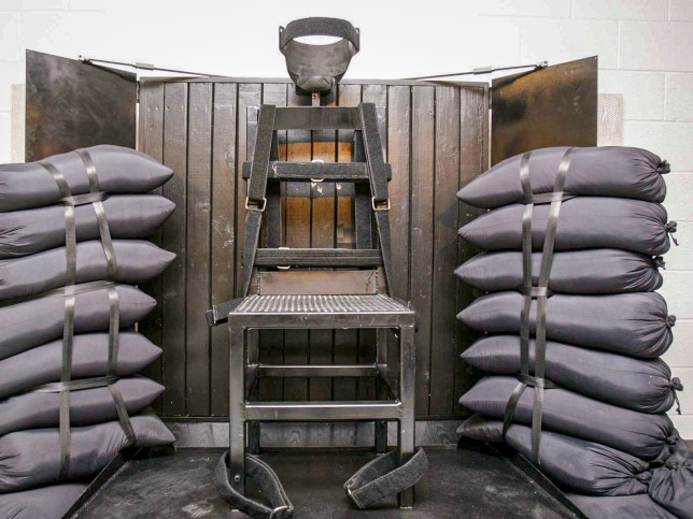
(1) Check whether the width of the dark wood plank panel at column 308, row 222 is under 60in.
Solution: yep
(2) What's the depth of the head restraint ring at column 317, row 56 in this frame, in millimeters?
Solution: The depth is 1463mm.
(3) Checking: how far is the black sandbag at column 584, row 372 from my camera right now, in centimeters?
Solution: The depth is 126.4cm.
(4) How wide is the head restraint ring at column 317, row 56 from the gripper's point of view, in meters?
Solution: Around 0.229m across.
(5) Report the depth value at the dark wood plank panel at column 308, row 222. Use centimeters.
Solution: 163.4cm from the camera.
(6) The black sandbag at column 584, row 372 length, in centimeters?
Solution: That's around 52.8cm.
